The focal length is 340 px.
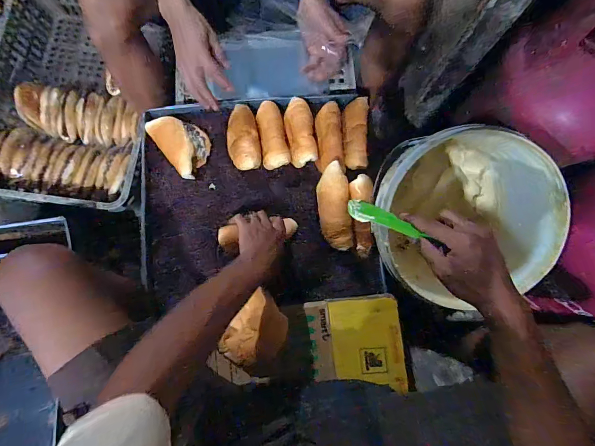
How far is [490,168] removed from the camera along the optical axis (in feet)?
2.391

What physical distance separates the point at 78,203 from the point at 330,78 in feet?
2.119

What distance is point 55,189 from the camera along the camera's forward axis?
87.1cm

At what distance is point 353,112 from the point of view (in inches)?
25.92

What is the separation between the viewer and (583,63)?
0.548m

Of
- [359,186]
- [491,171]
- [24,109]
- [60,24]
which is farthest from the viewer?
[60,24]

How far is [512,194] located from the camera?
70.1cm

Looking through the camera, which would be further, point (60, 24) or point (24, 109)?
point (60, 24)

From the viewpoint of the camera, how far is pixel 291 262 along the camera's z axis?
0.631 m

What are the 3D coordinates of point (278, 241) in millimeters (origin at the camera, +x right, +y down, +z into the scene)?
(-36, 35, 626)

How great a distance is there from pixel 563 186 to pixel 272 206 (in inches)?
19.32

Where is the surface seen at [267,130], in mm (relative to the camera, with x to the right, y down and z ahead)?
(-60, -182, 663)

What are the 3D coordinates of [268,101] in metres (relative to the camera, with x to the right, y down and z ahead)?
(-0.059, -0.244, 0.683)

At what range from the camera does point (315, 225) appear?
2.120 ft

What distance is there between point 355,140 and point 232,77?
12.54 inches

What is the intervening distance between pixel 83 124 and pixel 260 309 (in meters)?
0.724

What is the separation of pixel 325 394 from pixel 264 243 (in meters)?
0.280

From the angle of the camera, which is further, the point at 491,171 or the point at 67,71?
the point at 67,71

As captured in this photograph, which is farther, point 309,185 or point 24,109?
point 24,109

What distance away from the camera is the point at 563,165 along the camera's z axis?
0.644m

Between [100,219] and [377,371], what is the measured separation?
688 mm

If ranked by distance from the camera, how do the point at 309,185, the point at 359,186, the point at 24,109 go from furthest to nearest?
1. the point at 24,109
2. the point at 309,185
3. the point at 359,186

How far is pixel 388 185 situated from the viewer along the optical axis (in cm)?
58.1
